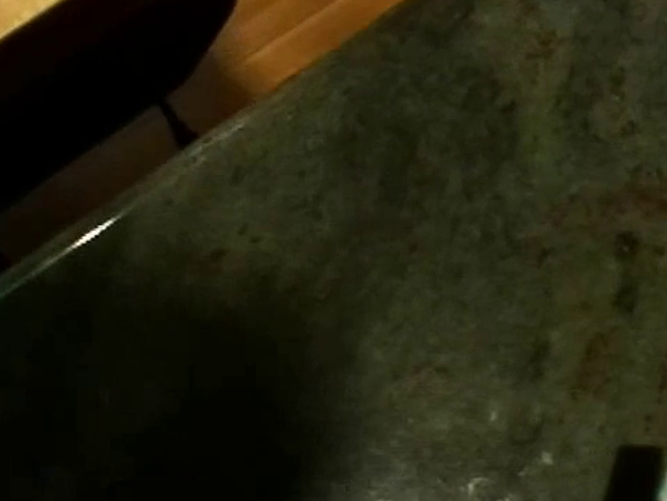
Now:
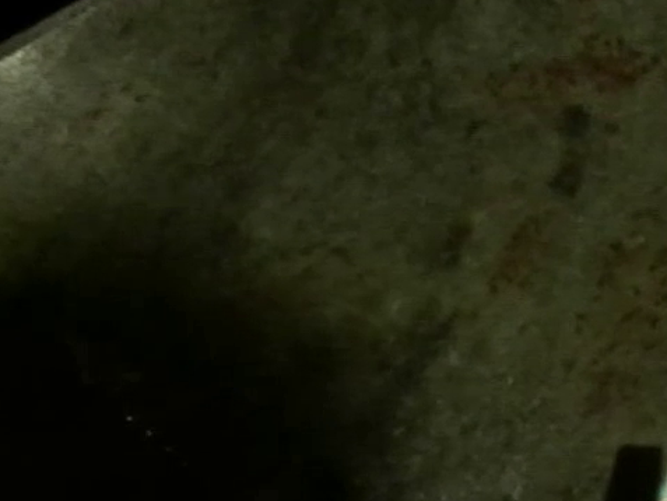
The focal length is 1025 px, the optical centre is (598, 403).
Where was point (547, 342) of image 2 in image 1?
[622, 440]
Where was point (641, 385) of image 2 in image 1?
out of view
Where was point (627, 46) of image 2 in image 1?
[665, 176]
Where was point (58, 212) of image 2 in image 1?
[198, 345]
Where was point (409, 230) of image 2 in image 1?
[498, 348]
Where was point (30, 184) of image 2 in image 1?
[170, 321]
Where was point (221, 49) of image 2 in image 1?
[320, 192]
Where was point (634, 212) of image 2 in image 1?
out of view
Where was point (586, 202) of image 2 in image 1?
[643, 317]
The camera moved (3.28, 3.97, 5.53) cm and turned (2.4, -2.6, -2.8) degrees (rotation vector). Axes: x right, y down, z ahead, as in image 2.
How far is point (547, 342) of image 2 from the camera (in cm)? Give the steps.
Same point in image 1: (622, 440)
Lens distortion: small
Without the rotation = (622, 440) rotated by (-2.4, 2.6, 2.8) degrees = (666, 485)
Parallax in y = 485 - 342 = 143 px
Pixels from centre = 485 - 403 = 82 px
Depth = (focal length · move down - pixels from centre · move ahead) / parallax = (1025 · 3.97 - 82 · 5.53) / 143 = (4069.25 - 453.46) / 143 = 3615.79 / 143 = 25.3 cm
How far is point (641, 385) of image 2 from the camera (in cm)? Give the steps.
Same point in image 1: out of view, so can't triangulate
Depth ≈ 24.7 cm
